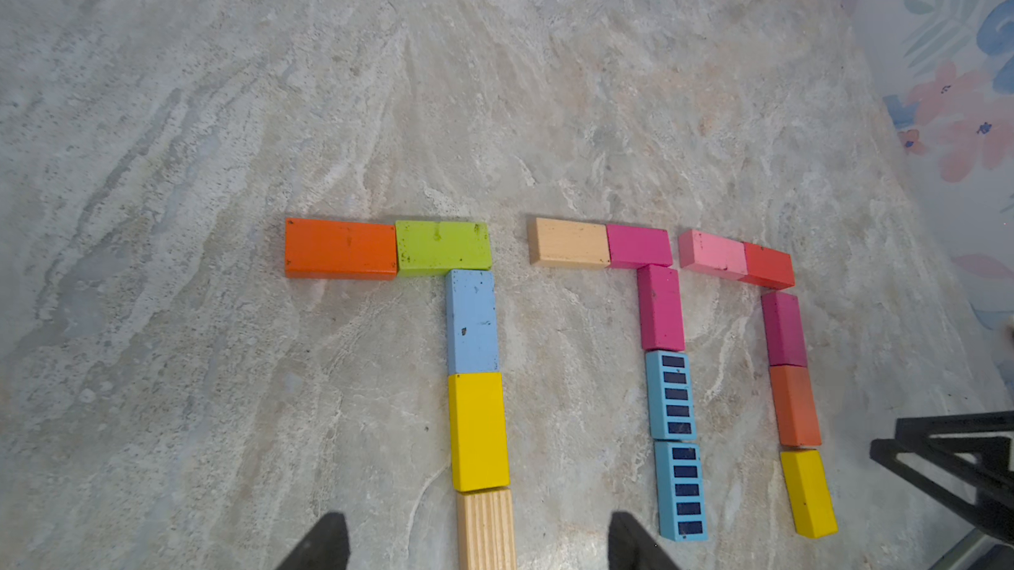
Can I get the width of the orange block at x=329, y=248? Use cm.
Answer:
3.1 centimeters, roughly.
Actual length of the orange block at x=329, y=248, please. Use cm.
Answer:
6.0 centimeters end to end.
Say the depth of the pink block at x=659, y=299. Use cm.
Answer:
Roughly 31.4 centimeters from the viewpoint.
